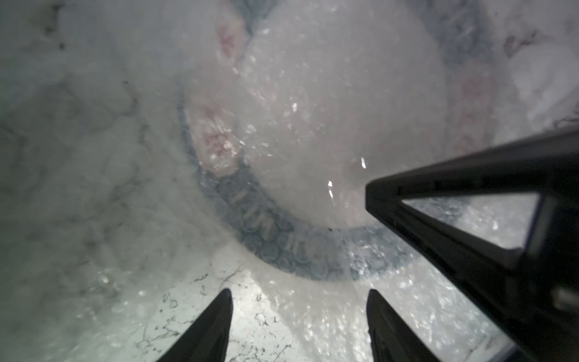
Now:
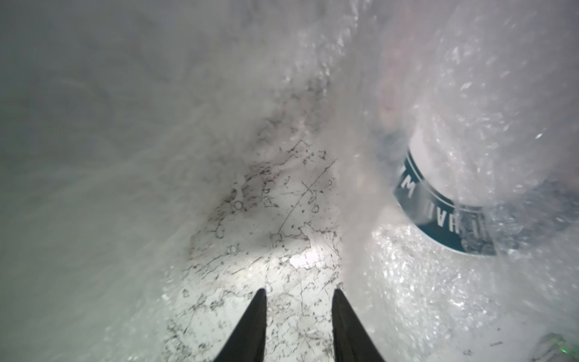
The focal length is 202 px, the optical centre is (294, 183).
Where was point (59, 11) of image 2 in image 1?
out of view
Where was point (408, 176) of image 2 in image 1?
moved
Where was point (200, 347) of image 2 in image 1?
out of view
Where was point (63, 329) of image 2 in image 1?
out of view
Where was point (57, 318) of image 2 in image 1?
out of view
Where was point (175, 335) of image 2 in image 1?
out of view
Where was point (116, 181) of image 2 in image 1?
out of view
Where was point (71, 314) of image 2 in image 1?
out of view
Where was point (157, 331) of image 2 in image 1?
out of view
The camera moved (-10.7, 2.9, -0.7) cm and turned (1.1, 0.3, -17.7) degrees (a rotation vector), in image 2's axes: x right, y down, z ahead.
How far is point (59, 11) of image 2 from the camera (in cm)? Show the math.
Same point in image 1: out of view, so can't triangulate
Estimated depth ≈ 9.3 cm
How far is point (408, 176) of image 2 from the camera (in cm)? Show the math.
Same point in image 1: it moved, so can't triangulate
Estimated depth ≈ 12.9 cm
